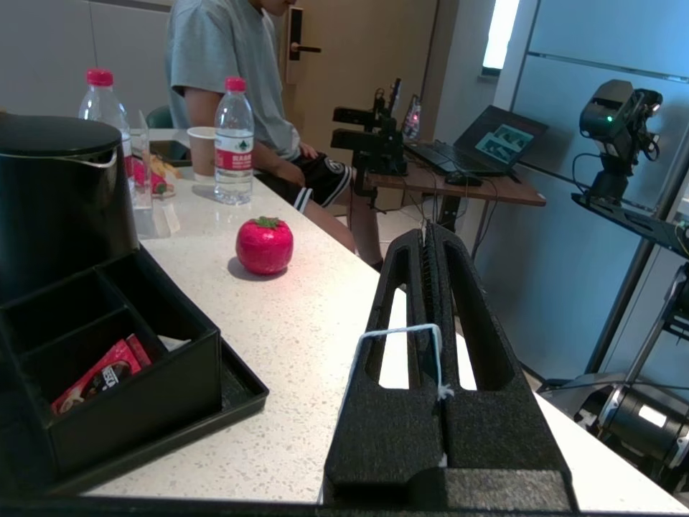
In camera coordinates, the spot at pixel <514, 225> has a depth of 167.2 cm.
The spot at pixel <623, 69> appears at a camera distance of 127.5 cm.
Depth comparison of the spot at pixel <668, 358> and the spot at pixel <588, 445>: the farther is the spot at pixel <668, 358>.
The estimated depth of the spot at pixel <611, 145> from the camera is 98.1 cm.
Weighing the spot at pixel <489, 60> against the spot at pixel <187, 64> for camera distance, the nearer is the spot at pixel <187, 64>.
